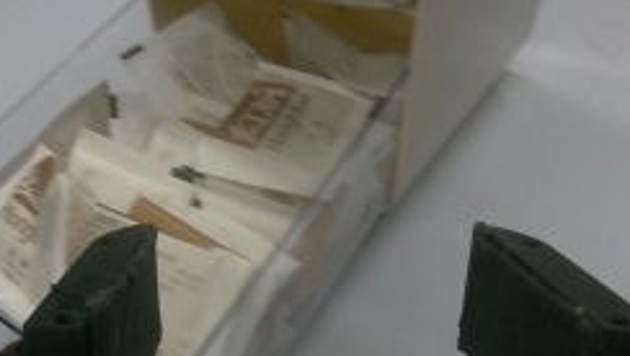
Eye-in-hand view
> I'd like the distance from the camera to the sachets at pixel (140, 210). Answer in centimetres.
Looks like 17.4 cm.
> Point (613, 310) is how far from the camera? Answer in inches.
The camera is 2.9 in from point (613, 310).
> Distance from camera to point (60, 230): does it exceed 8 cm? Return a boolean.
true
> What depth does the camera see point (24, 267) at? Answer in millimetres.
Somewhere near 170 mm.
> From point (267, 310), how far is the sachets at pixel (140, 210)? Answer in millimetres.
I get 51 mm.
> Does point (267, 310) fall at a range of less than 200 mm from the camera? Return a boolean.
true
